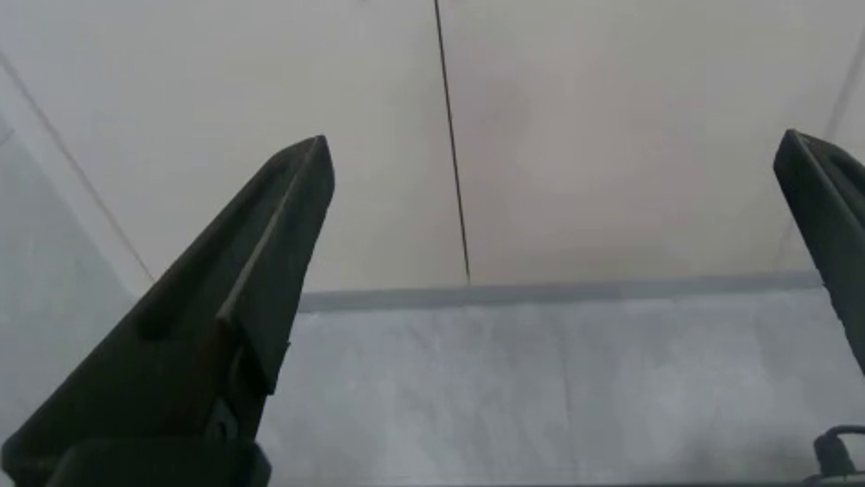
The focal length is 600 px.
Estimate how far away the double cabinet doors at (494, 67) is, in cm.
56.0
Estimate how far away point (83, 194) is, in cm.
62.5
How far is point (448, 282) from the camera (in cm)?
77.9
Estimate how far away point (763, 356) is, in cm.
83.3
